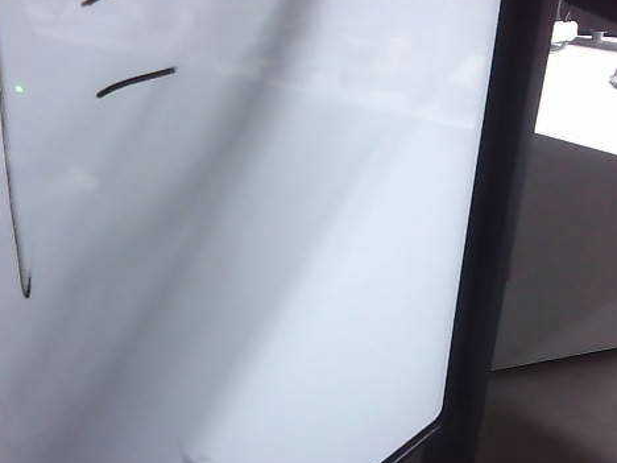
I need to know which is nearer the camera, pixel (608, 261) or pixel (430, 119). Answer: pixel (430, 119)
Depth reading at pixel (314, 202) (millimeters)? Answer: 287
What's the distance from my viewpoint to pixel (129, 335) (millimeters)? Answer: 238
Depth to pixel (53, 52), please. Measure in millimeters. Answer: 184
